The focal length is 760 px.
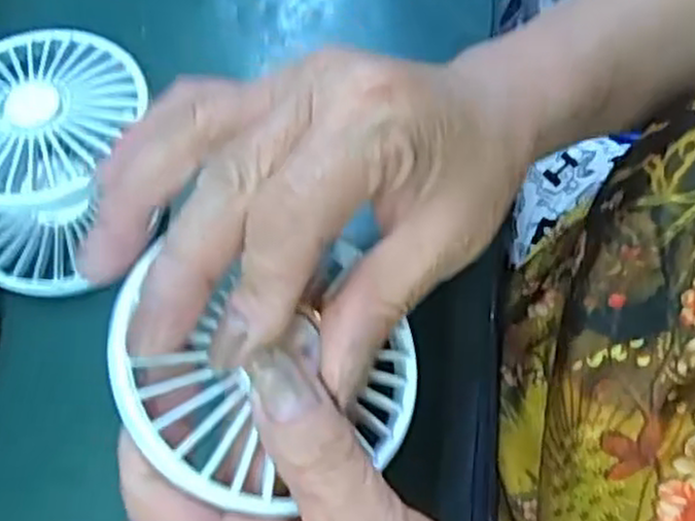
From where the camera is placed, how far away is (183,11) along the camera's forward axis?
1.186 feet

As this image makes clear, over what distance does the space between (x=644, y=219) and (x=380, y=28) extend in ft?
0.544

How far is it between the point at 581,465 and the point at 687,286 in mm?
64

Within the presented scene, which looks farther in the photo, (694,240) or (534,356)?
(534,356)

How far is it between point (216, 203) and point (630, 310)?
13.3cm

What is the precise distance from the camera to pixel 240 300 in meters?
0.196

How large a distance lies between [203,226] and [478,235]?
0.080 metres

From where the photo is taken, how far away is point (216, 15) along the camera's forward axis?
1.181ft

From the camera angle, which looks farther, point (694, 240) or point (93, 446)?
point (93, 446)

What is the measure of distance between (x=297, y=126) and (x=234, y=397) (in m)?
0.073

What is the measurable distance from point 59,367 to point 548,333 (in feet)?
0.690

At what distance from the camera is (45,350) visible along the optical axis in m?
0.321

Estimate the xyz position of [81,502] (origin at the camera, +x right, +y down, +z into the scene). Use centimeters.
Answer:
(-10.6, 9.9, 30.9)

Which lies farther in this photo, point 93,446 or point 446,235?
point 93,446

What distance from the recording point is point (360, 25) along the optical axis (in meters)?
0.355

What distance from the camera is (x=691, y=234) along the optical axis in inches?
8.95

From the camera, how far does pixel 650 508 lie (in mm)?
199

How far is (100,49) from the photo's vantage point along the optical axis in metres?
0.340

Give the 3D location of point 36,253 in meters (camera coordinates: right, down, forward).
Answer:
(-0.127, -0.002, 0.326)

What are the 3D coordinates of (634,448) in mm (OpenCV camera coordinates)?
(85, 56, 215)

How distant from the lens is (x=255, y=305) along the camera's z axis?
0.636 ft
